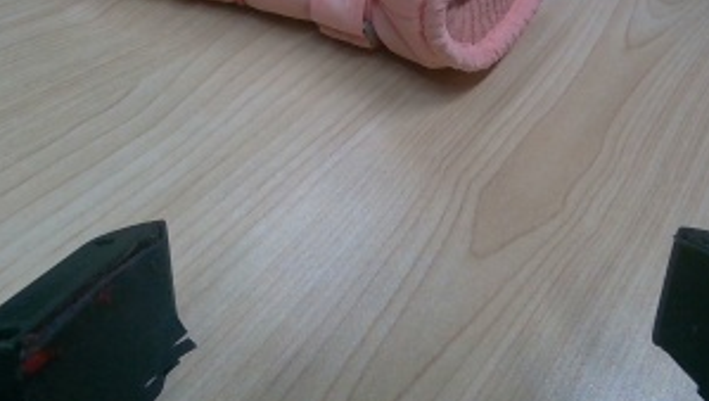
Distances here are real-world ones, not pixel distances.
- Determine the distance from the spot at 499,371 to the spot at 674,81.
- The straight-line distance between the spot at 499,371 and the spot at 674,81 is 5.6 inches.
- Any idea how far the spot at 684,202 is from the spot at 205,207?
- A straight line from the spot at 684,202 to the spot at 205,207 would be 5.6 inches long.
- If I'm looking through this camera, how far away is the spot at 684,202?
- The spot at 684,202 is at a depth of 6.0 inches.
